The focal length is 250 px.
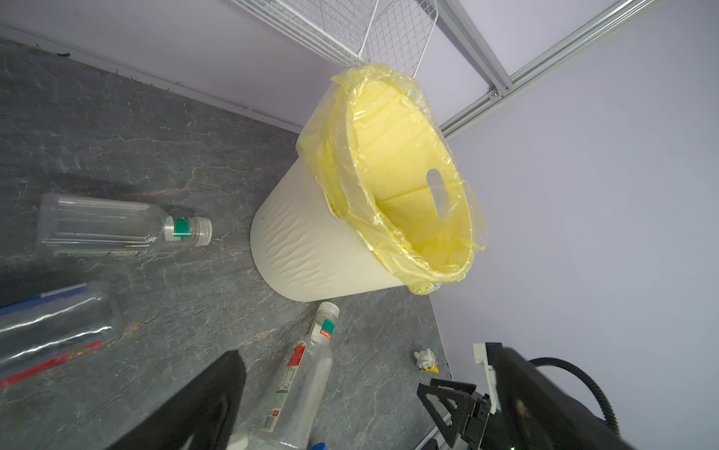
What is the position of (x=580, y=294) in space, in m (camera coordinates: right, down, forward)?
(0.502, 0.157, 0.586)

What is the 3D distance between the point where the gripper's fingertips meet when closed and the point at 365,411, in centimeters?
50.6

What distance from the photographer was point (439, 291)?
0.794m

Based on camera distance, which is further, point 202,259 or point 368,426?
point 368,426

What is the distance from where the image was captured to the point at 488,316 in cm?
70.6

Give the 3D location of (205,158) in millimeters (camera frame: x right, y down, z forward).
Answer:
(-280, -106, 448)

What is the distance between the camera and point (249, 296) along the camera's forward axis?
16.64 inches

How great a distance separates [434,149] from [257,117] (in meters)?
0.387

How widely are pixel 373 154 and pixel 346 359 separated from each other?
0.382 m

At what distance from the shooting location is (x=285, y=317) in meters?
0.454

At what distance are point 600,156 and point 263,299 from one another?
757 millimetres

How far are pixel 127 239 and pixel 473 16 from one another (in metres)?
0.653

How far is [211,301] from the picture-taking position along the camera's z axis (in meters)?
0.383

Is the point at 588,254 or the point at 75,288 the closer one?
the point at 75,288

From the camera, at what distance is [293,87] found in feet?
1.767

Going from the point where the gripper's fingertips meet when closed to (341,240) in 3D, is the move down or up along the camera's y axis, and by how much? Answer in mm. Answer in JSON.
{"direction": "up", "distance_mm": 31}

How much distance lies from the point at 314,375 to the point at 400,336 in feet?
1.014

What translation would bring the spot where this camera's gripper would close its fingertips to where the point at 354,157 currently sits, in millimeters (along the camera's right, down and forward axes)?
(-8, -108, 146)

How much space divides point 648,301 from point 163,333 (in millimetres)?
866

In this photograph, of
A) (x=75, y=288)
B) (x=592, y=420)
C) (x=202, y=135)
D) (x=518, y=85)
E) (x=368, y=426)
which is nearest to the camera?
(x=592, y=420)

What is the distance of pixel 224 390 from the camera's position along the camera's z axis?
8.3 centimetres

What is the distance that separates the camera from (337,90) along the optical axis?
0.282 m

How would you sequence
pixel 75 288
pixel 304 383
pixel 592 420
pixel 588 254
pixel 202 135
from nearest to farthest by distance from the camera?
1. pixel 592 420
2. pixel 75 288
3. pixel 304 383
4. pixel 202 135
5. pixel 588 254

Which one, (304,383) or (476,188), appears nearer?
(304,383)

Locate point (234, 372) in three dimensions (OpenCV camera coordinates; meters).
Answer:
(-0.046, 0.051, 0.091)

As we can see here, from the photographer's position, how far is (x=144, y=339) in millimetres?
320

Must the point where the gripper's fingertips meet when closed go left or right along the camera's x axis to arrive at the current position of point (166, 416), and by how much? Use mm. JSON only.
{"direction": "left", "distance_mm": 49}
